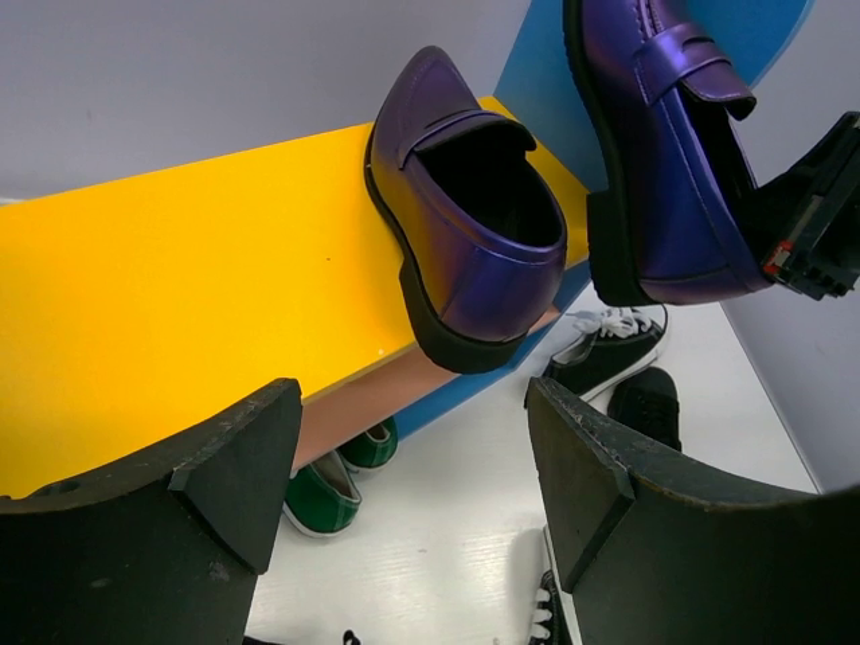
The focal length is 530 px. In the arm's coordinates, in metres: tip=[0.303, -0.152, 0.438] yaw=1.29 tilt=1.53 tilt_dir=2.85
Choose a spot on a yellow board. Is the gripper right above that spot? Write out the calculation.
Yellow board: pixel (163, 292)
Where the gripper would land: (296, 616)
Error right in the picture ≈ -0.119 m
Error up in the picture ≈ 0.130 m
Picture right, in the arm's axes = (cos(yaw), sin(yaw)) = (cos(1.29), sin(1.29)) = (0.277, 0.961)
Picture up, in the arm's axes = (-sin(yaw), cos(yaw)) = (-0.961, 0.277)
Move = error right × picture right + error up × picture up = -0.119 × (0.277, 0.961) + 0.130 × (-0.961, 0.277) = (-0.158, -0.078) m
Target = tip + move = (0.303, -0.152) + (-0.158, -0.078) = (0.145, -0.230) m
Distance to move = √((-0.158)² + (-0.078)²) = 0.176 m
Lined up (within 0.02 m)? 0.176 ≥ 0.02, so no
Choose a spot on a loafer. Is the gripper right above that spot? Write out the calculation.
Loafer: pixel (458, 164)
Where the gripper would land: (296, 616)
Error right in the picture ≈ 0.048 m
Error up in the picture ≈ 0.226 m
Picture right, in the arm's axes = (cos(yaw), sin(yaw)) = (cos(1.29), sin(1.29)) = (0.277, 0.961)
Picture up, in the arm's axes = (-sin(yaw), cos(yaw)) = (-0.961, 0.277)
Move = error right × picture right + error up × picture up = 0.048 × (0.277, 0.961) + 0.226 × (-0.961, 0.277) = (-0.204, 0.109) m
Target = tip + move = (0.303, -0.152) + (-0.204, 0.109) = (0.099, -0.043) m
Distance to move = √((-0.204)² + 0.109²) = 0.231 m
Lined up (within 0.02 m)? 0.231 ≥ 0.02, so no
